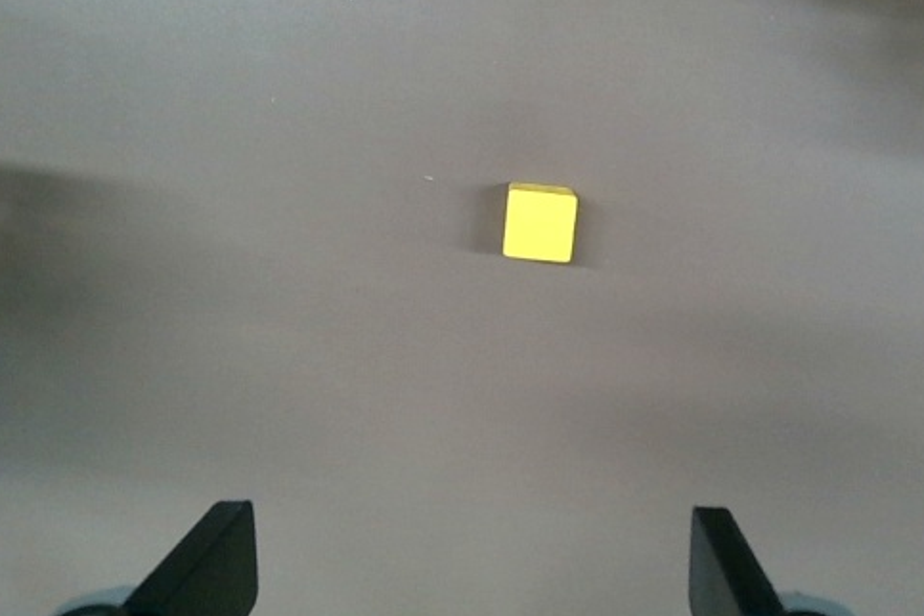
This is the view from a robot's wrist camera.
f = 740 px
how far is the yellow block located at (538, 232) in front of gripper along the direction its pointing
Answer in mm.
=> 379 millimetres
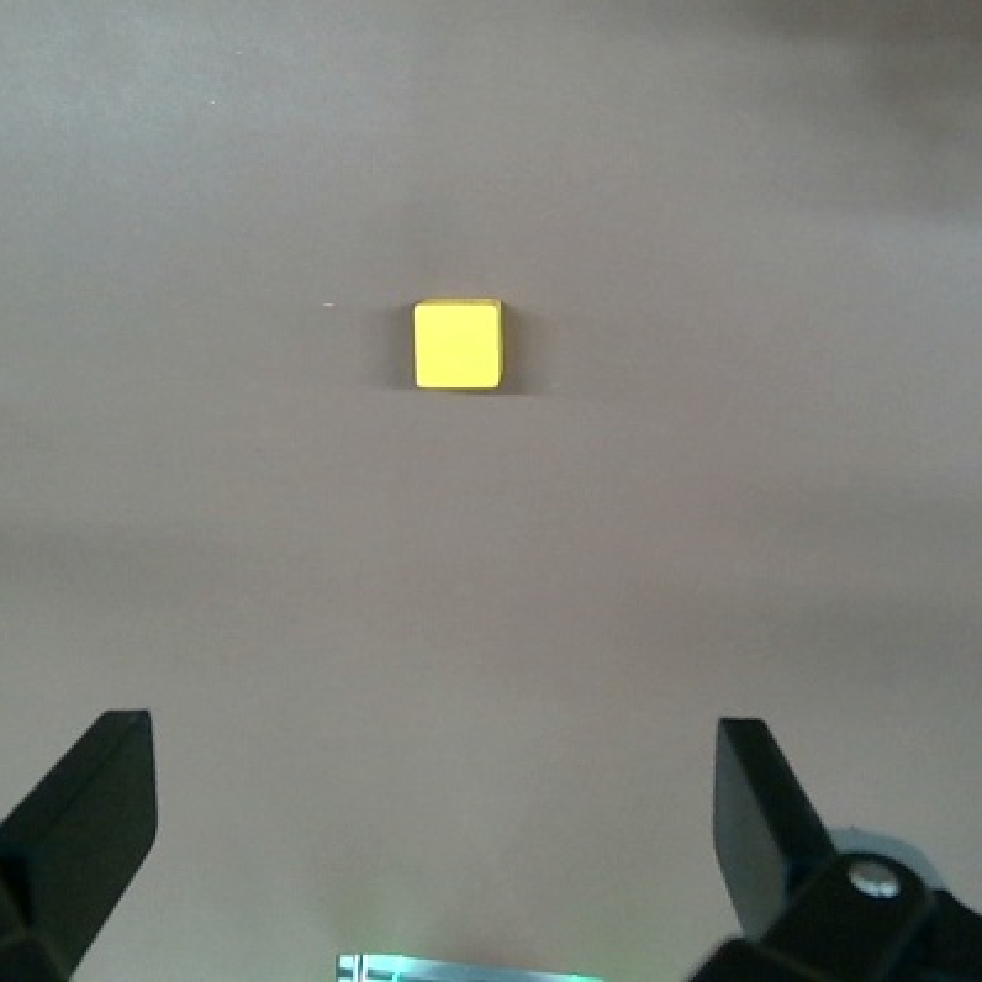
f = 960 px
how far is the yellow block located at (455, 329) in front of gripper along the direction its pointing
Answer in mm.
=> 410 millimetres
